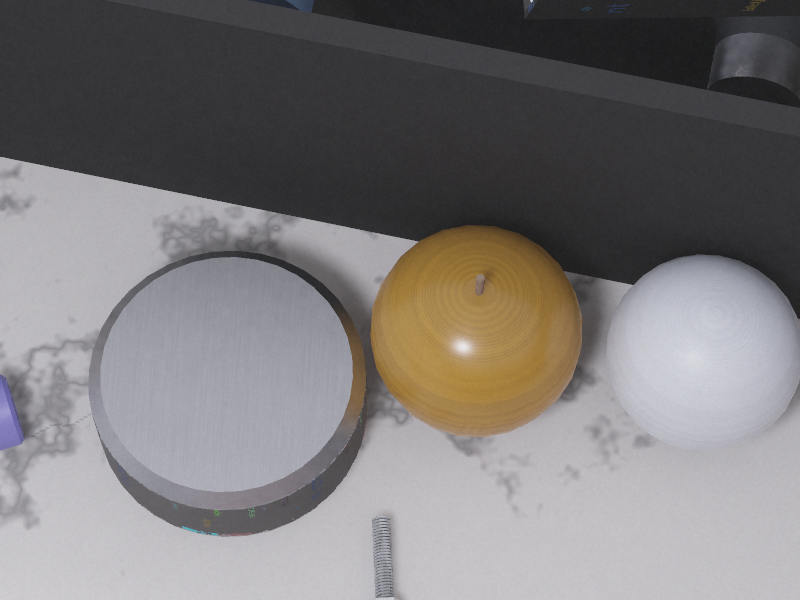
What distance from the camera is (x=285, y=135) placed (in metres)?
0.740

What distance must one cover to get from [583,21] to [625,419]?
0.144m

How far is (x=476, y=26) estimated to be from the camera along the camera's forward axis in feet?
2.685

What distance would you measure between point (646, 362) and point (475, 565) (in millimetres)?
85

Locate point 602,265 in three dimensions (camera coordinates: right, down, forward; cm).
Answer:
(6.5, -1.1, 77.5)

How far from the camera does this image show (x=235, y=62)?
0.704m

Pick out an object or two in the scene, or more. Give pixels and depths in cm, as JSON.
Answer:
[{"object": "bolt", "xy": [382, 558], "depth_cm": 73.9}]

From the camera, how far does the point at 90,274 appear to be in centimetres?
78.5

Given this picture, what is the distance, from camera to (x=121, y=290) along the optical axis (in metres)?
0.782

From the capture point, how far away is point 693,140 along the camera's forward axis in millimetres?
686

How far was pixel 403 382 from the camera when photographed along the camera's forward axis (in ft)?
2.384

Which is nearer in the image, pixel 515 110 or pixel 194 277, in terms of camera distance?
pixel 515 110

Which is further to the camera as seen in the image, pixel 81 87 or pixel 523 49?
pixel 523 49

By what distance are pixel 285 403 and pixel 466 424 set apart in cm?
5.5

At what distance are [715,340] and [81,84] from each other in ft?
0.683

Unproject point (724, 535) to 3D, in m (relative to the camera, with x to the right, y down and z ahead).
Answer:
(0.101, 0.073, 0.750)

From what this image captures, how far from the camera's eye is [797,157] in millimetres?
682

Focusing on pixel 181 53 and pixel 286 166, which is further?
pixel 286 166
